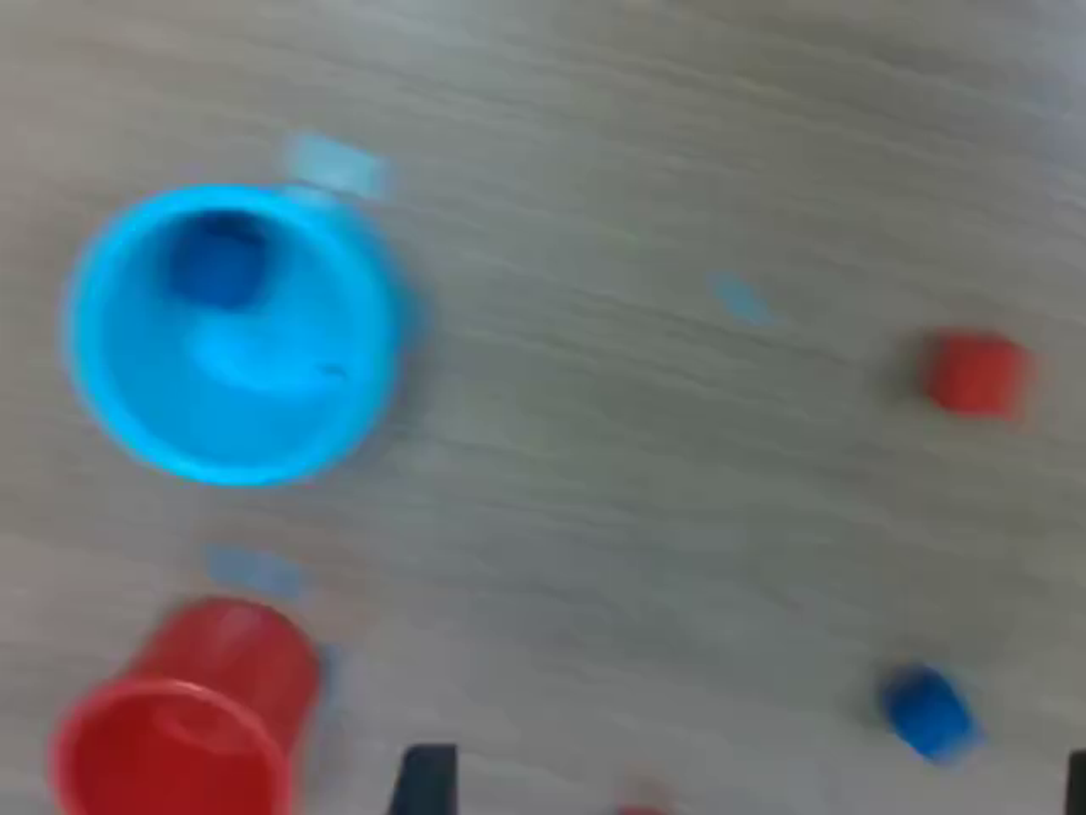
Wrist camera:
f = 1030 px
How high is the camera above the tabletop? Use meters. 0.385 m.
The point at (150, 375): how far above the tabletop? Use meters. 0.043 m.
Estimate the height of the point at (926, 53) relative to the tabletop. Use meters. 0.000 m.
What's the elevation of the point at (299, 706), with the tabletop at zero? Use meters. 0.034 m.
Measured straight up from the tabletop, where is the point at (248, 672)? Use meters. 0.048 m.
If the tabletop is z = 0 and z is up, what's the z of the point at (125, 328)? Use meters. 0.048 m.
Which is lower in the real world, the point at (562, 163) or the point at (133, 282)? The point at (562, 163).
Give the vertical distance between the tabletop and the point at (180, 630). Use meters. 0.029 m.
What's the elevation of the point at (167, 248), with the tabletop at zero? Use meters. 0.034 m.
